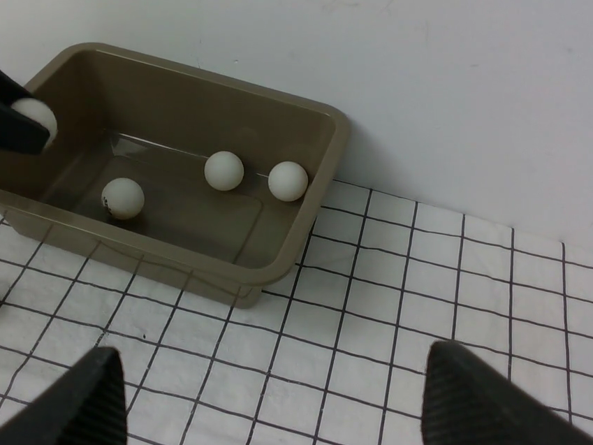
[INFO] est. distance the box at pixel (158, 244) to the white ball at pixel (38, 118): 13 centimetres.
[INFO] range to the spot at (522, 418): 9 centimetres.
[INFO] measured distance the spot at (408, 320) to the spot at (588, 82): 24 centimetres.
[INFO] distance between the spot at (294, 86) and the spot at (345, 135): 7 centimetres.
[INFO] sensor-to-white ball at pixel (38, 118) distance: 47 centimetres.
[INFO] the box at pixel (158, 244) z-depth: 49 centimetres.
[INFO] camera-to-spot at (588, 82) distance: 53 centimetres.
